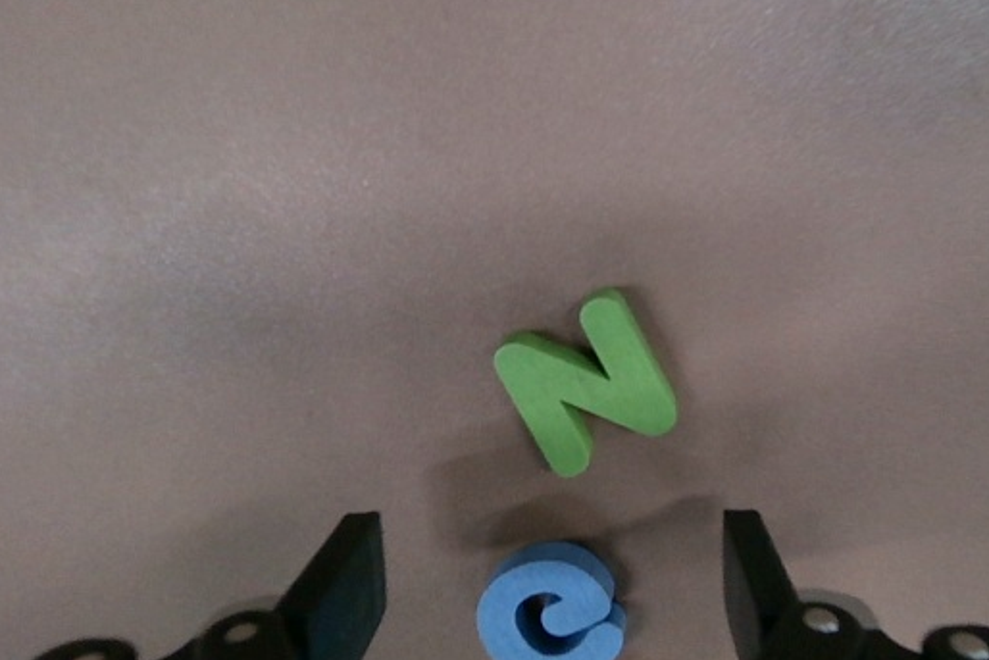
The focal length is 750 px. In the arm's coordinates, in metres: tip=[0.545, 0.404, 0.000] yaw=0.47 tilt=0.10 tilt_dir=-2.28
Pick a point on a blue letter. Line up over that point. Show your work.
Blue letter: pixel (543, 614)
Spot straight below the gripper: (554, 529)
Offset right in the picture ≈ -0.002 m
Offset up in the picture ≈ -0.017 m
Picture right, in the arm's axes = (cos(yaw), sin(yaw)) = (cos(0.47), sin(0.47)) = (0.892, 0.453)
Picture up, in the arm's axes = (-sin(yaw), cos(yaw)) = (-0.453, 0.892)
Move = offset right · picture right + offset up · picture up = -0.002 · (0.892, 0.453) + (-0.017) · (-0.453, 0.892) = (0.006, -0.016) m
New position = tip + move = (0.545, 0.404) + (0.006, -0.016) = (0.551, 0.388) m
Length of the move = √(0.006² + (-0.016)²) = 0.017 m
Lined up before the move (within 0.02 m)? 0.017 < 0.02, so yes
